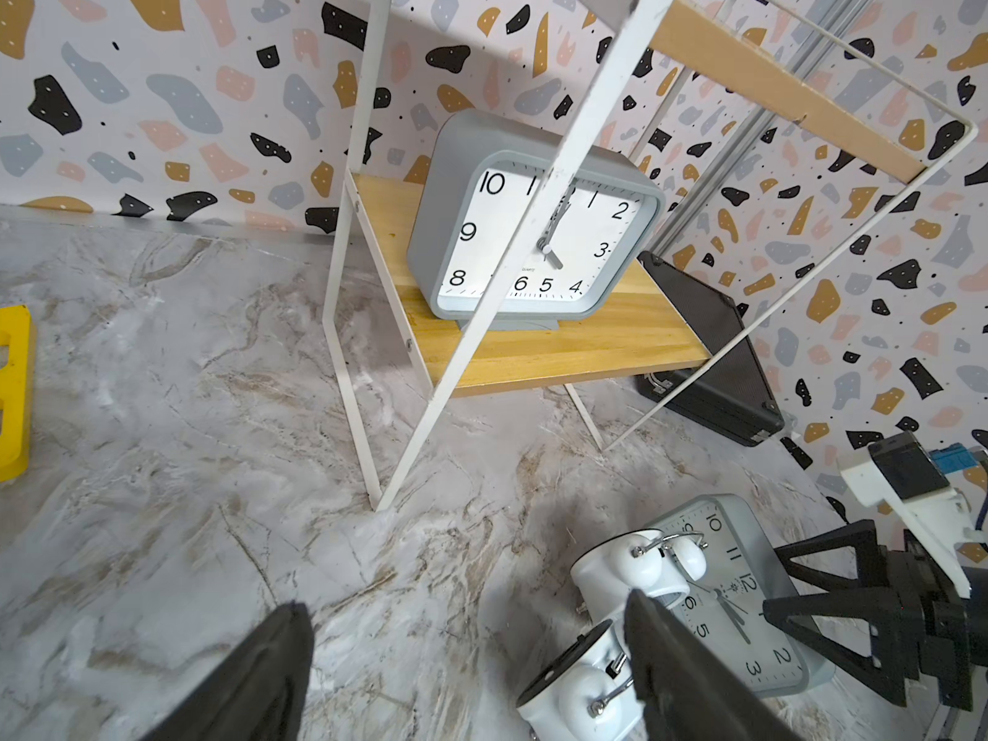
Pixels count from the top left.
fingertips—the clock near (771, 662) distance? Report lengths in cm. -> It's 36.7 cm.
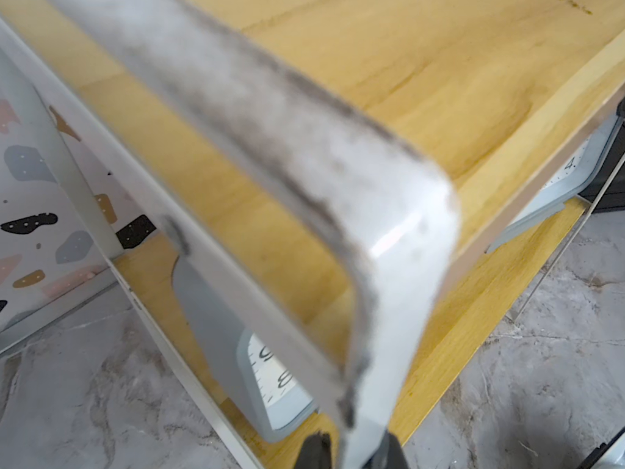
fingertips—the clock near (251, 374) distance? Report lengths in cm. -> It's 7.2 cm.
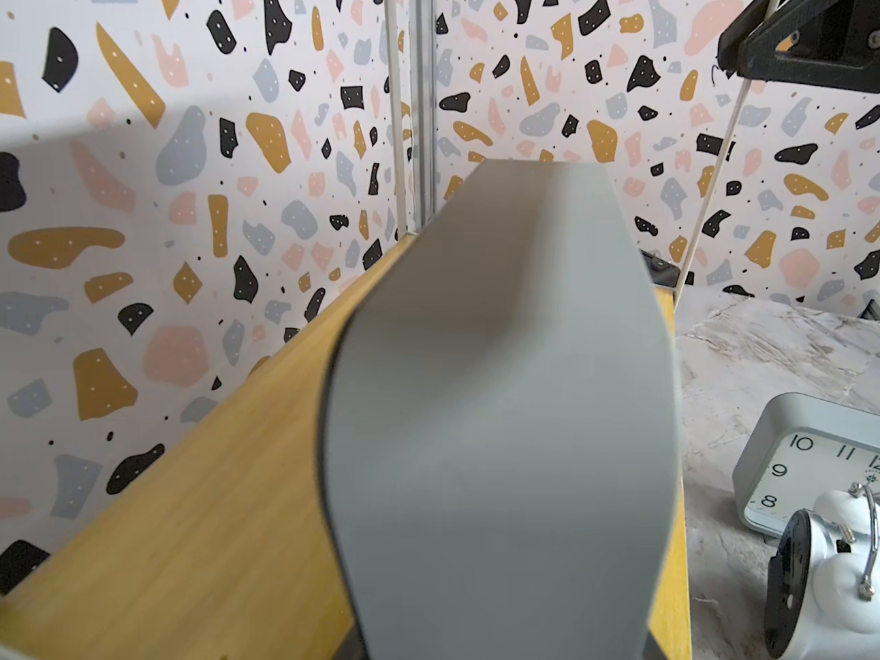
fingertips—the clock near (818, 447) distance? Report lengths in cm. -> It's 31.3 cm.
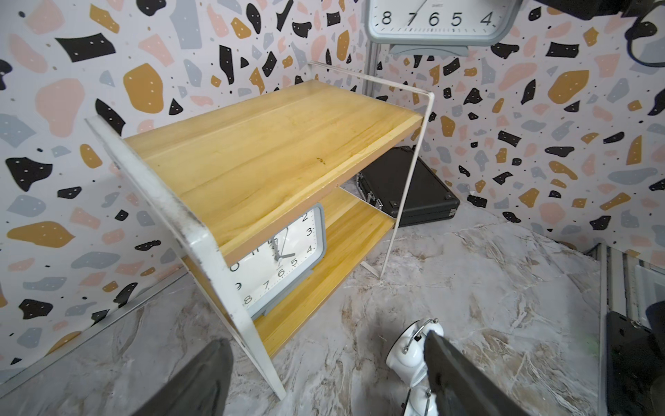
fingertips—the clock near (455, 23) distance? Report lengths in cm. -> It's 31.0 cm.
